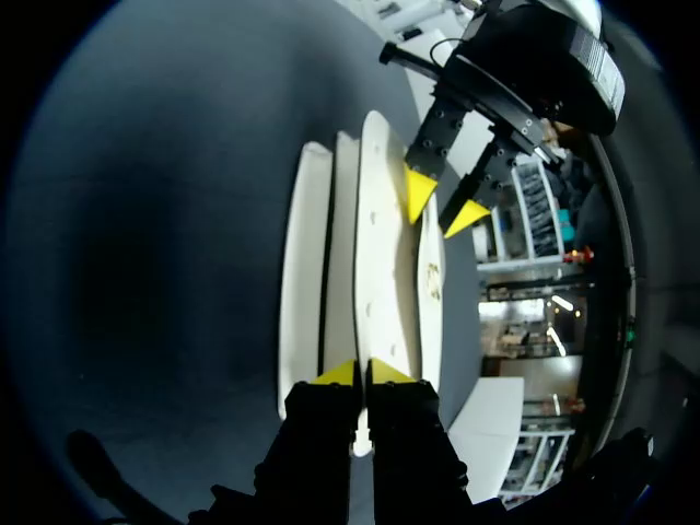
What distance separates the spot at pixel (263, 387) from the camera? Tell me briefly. Roughly 11.5 cm.
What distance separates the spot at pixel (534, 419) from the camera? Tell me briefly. Roughly 174.8 cm.
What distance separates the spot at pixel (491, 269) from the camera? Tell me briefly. Roughly 218.6 cm.
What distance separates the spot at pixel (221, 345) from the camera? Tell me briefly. Roughly 10.0 cm.
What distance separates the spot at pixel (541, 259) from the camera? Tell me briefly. Roughly 180.2 cm.
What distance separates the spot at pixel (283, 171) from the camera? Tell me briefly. Roughly 14.1 cm.
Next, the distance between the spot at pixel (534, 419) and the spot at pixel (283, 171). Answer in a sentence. I'd say 318.8 cm.
